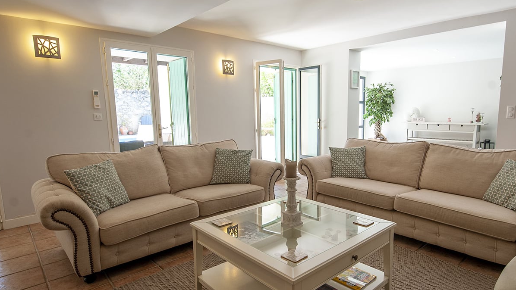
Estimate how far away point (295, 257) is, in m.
1.52
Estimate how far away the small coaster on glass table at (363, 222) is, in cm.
197.9
